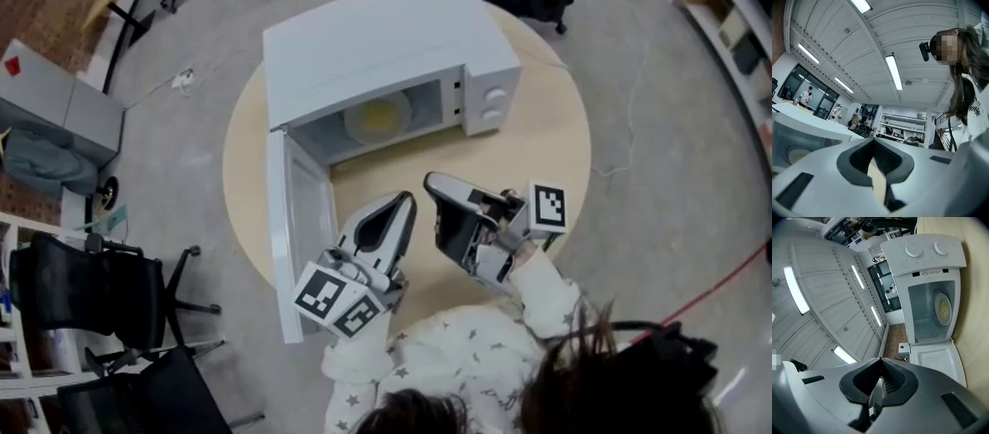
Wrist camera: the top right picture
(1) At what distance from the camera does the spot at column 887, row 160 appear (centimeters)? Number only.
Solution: 7.1
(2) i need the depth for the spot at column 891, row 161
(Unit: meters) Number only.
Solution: 0.065
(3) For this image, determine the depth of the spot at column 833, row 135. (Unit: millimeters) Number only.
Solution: 193
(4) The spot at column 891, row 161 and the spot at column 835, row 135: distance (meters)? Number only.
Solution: 0.229
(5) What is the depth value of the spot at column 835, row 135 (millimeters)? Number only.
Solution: 199
